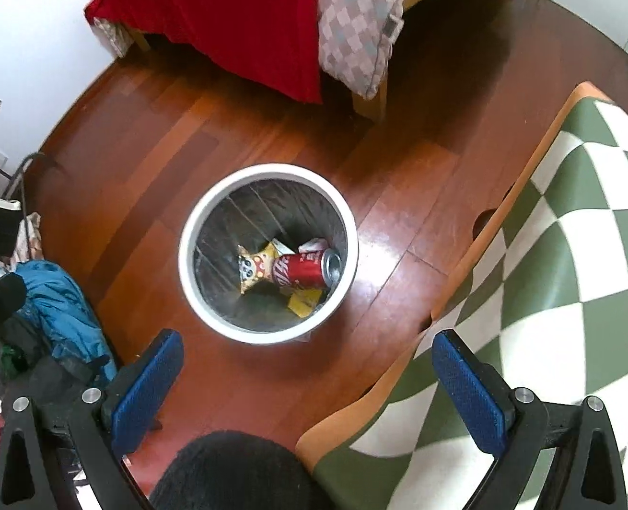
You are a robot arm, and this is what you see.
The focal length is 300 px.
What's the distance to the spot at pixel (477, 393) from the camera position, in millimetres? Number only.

74

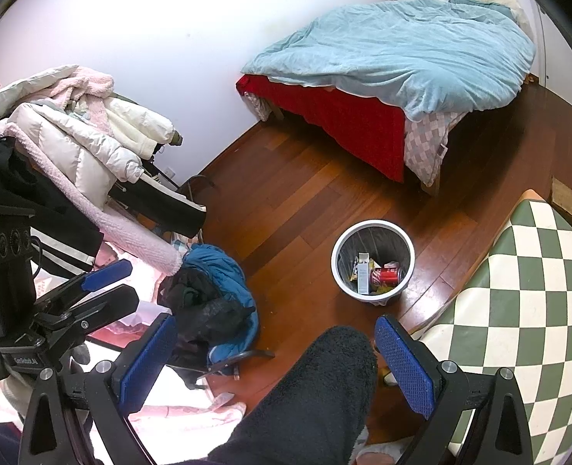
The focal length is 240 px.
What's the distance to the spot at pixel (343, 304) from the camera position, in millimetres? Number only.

876

